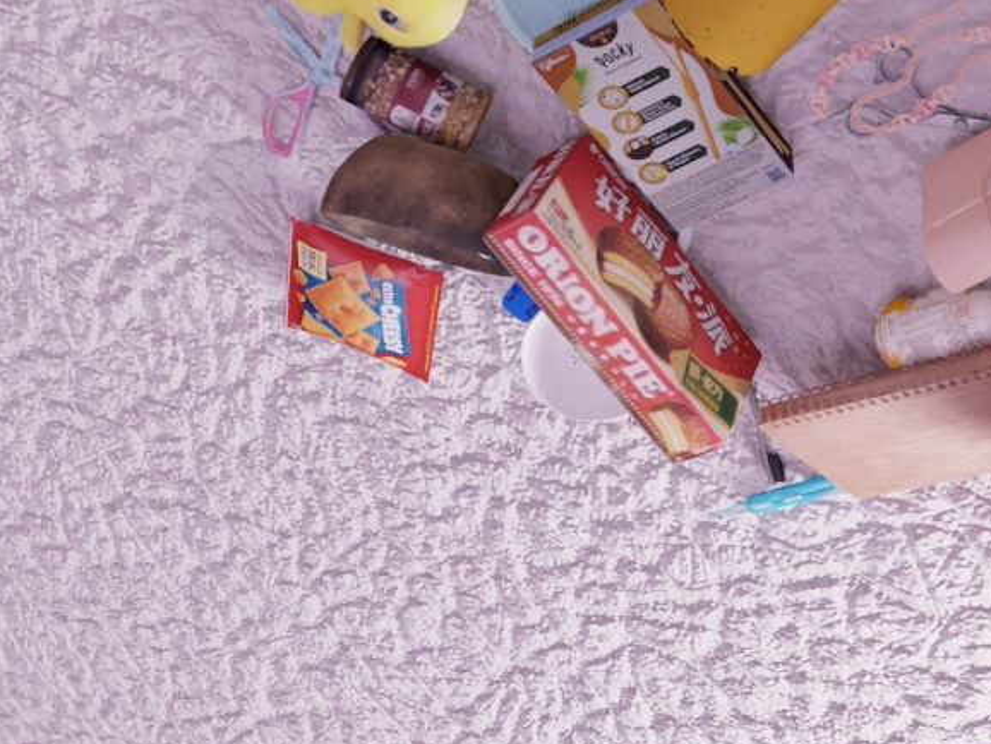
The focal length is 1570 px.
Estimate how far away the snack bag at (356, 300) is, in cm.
136.9
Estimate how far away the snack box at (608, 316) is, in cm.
119.4
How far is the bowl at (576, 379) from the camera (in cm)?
129.1
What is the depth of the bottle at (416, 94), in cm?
121.1
